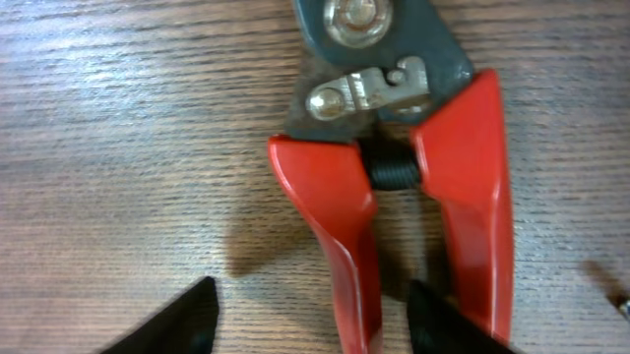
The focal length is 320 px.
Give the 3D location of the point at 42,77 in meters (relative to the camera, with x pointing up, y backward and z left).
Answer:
(0.026, -0.084, 0.072)

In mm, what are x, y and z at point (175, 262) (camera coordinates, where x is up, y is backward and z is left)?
(-28, -103, 44)

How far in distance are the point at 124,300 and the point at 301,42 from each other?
0.105 metres

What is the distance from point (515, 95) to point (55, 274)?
0.499 ft

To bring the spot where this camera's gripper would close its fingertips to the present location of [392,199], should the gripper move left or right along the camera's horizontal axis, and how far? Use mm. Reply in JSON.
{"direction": "right", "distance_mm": 22}

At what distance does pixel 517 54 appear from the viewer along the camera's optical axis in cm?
7.3

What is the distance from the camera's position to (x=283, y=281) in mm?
103

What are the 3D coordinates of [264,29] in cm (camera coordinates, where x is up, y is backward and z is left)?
(3.5, -7.5, 1.1)

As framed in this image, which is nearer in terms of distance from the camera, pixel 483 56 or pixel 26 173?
pixel 483 56

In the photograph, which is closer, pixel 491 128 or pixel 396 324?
pixel 491 128

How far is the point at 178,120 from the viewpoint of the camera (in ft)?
0.281

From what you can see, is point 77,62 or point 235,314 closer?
point 77,62

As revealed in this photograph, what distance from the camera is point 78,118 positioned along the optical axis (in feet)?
0.288

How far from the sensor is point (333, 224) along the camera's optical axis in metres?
0.074

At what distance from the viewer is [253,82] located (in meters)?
0.080

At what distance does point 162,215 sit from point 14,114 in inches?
1.92

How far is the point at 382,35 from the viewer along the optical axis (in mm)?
63

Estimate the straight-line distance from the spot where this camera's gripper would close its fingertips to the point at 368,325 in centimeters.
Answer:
1.9

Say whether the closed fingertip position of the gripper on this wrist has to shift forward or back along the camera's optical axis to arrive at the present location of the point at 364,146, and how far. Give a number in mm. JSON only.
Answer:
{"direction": "back", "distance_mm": 20}

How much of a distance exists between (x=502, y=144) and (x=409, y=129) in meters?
0.019

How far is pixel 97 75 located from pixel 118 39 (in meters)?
0.011

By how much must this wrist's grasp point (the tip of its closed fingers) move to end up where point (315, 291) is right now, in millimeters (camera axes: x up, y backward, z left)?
(-3, -8, -1)

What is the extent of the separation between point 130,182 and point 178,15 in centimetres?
4.9

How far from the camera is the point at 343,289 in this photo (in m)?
0.082

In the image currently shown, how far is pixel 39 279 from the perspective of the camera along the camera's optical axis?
111 mm
